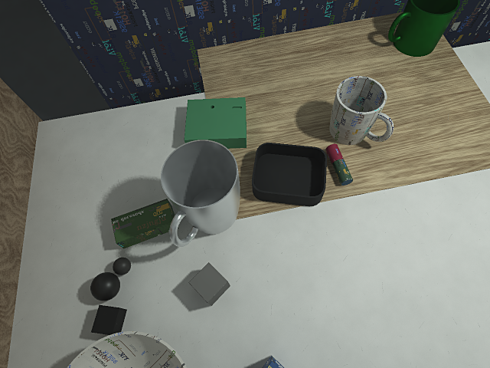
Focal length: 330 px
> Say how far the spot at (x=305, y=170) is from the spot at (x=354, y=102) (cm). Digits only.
14.9
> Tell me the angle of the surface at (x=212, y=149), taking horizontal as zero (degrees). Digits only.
89
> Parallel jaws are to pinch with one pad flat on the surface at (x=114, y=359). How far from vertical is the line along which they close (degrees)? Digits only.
50
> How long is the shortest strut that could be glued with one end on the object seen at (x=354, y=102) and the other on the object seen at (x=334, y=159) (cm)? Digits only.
1.4
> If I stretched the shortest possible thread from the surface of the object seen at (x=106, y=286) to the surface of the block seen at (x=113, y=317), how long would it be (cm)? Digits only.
0.6
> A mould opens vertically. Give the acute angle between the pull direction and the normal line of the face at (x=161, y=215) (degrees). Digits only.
0
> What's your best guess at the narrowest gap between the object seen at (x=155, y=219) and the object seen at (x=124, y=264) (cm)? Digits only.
1.8
